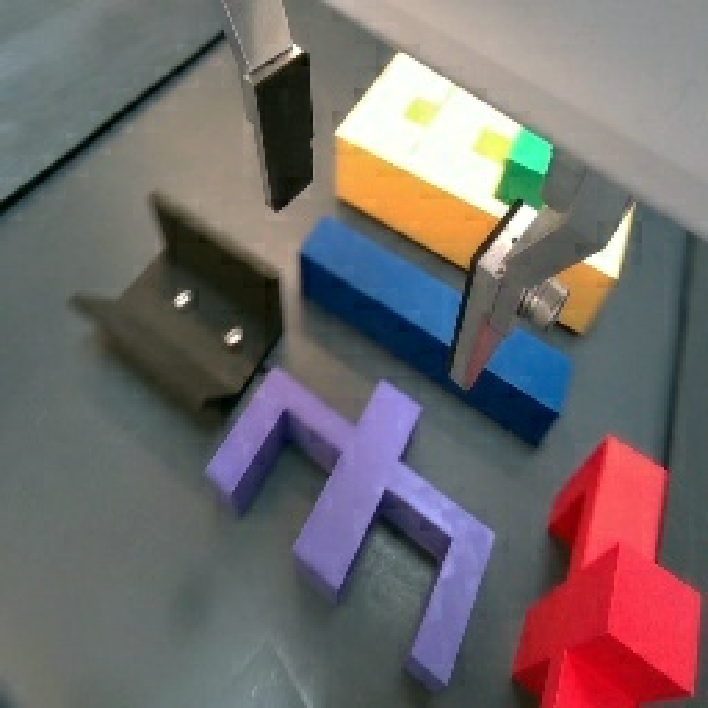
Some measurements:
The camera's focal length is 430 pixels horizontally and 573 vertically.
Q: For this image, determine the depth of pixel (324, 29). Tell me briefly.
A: It's about 0.548 m away.
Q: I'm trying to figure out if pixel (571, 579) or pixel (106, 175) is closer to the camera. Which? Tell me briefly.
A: I'd say pixel (571, 579).
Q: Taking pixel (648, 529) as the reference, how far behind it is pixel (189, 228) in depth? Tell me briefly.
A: That's about 0.108 m.
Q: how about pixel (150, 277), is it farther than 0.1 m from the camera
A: Yep
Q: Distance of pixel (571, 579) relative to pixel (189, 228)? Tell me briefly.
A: 0.293 m or so.
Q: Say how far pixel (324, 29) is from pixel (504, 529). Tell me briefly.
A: Close to 0.498 m.
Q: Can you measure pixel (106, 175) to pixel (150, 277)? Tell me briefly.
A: Approximately 0.123 m.
